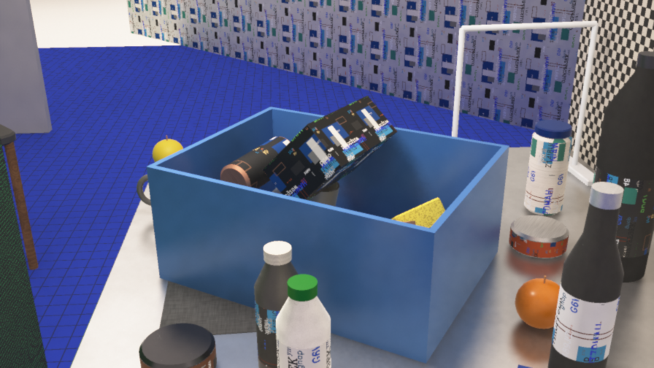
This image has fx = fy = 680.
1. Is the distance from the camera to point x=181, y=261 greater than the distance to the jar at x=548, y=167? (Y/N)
N
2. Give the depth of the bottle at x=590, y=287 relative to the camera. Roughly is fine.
698 mm
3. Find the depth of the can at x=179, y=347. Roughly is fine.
767 mm
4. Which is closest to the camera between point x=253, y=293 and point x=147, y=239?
point x=253, y=293
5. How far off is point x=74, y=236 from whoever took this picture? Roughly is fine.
2420 mm
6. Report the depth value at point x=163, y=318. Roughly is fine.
878 mm
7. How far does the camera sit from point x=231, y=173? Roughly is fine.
976 mm
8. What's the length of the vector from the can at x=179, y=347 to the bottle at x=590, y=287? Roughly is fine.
446 mm
